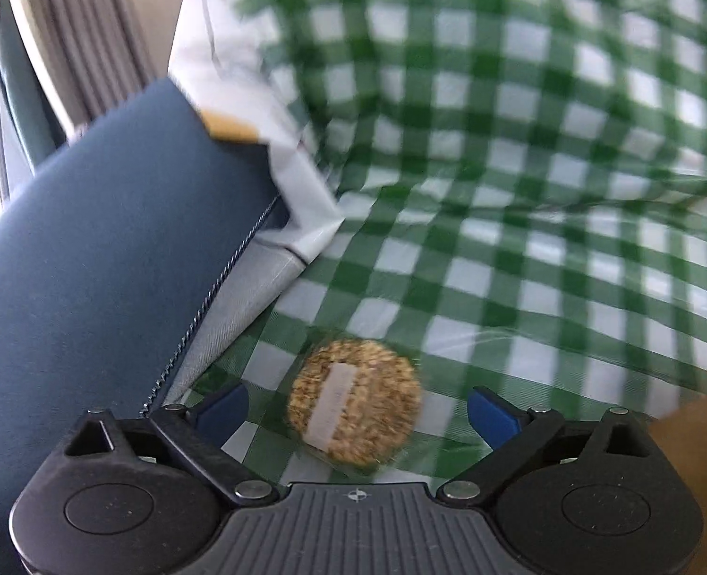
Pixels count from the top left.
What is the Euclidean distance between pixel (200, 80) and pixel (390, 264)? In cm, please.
21.9 cm.
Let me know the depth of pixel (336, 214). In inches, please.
9.9 in.
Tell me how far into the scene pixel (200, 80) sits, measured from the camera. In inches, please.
8.9 in.
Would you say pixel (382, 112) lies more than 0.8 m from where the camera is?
No.
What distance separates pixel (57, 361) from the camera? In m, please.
0.138 m.
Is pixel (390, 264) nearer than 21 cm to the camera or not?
No.
